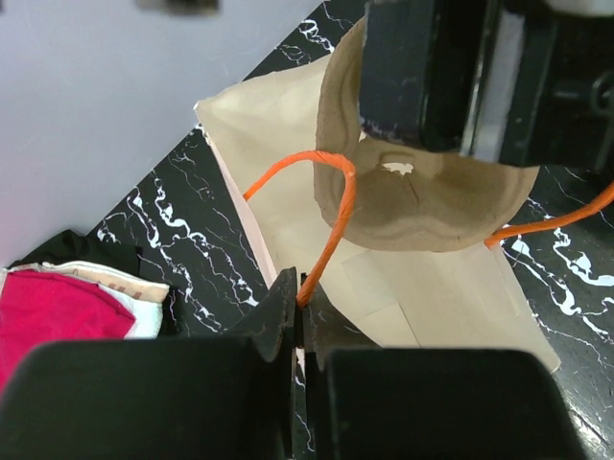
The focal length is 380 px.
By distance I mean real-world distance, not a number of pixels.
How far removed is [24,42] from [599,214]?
2.031ft

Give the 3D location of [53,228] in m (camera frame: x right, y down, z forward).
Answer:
(-0.373, -0.007, 0.542)

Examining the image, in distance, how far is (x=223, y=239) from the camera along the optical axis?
0.527m

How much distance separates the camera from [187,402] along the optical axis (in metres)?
0.039

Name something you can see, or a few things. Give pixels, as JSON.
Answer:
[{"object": "paper bag", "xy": [289, 154]}]

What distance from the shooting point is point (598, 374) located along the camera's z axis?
3.2 centimetres

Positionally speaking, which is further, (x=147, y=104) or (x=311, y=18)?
(x=311, y=18)

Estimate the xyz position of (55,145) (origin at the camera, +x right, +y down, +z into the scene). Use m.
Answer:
(-0.310, -0.108, 0.452)

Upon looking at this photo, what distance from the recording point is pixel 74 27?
0.378 m

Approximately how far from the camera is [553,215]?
41.8cm

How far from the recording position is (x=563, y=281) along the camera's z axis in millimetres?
402

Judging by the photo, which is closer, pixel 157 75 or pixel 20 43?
pixel 20 43

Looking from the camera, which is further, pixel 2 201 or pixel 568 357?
pixel 2 201

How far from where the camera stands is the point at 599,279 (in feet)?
1.290

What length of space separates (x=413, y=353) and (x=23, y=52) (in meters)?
0.478

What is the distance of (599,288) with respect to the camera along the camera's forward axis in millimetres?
391

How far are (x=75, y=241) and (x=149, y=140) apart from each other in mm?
189

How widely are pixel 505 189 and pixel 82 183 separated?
21.10 inches
